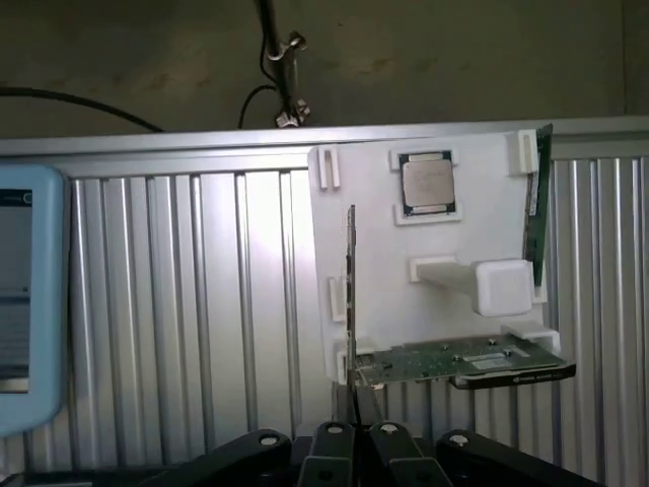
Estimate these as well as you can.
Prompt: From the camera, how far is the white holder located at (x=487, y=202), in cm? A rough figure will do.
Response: 35

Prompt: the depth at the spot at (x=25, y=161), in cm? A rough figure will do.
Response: 35

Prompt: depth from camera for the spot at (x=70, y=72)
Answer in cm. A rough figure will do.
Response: 120

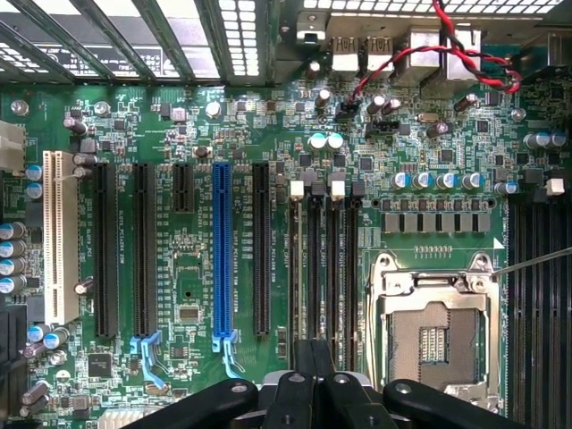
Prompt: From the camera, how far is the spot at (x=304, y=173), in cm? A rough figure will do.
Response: 19

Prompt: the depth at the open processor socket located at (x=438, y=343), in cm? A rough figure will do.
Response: 20

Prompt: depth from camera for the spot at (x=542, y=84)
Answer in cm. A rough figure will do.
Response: 20

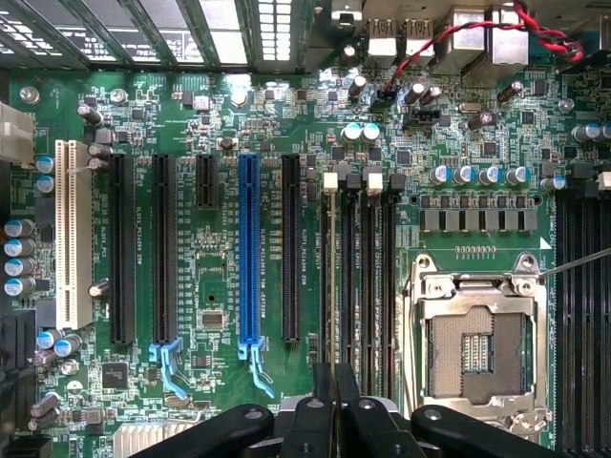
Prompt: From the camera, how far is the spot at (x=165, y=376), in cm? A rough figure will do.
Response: 17

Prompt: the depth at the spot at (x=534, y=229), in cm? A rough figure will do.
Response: 19

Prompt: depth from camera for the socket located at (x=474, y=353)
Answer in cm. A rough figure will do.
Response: 19

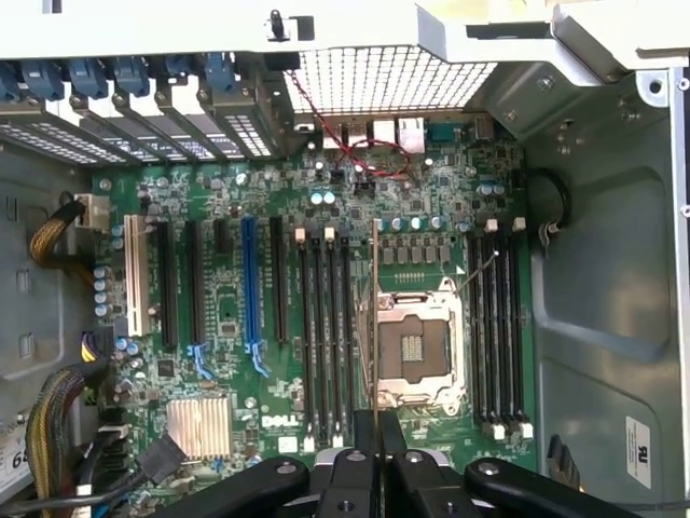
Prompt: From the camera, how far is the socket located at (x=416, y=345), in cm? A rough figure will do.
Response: 32

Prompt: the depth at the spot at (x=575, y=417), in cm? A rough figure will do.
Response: 27

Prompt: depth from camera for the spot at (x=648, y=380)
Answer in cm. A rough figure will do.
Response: 20

